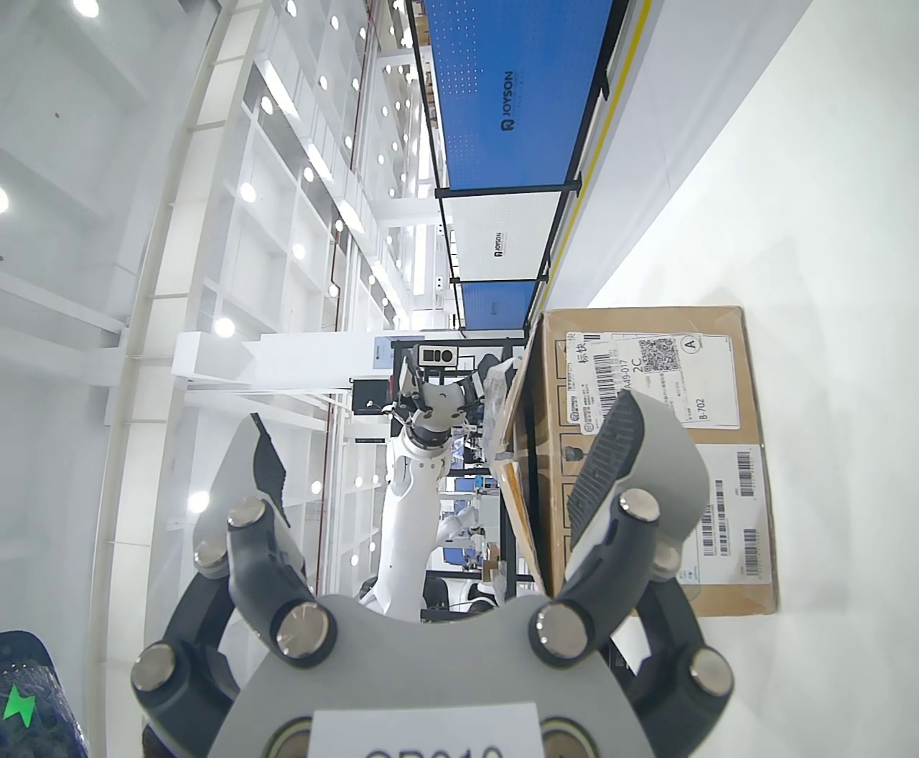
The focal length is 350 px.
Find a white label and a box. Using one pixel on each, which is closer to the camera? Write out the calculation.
White label: pixel (483, 730), depth ≈ 4.6 cm
Box: pixel (687, 359), depth ≈ 26.6 cm
Compare the depths: 4.6 < 26.6
Closer: white label
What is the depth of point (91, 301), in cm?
282.5
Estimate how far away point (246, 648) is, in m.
3.59
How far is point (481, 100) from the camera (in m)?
2.13
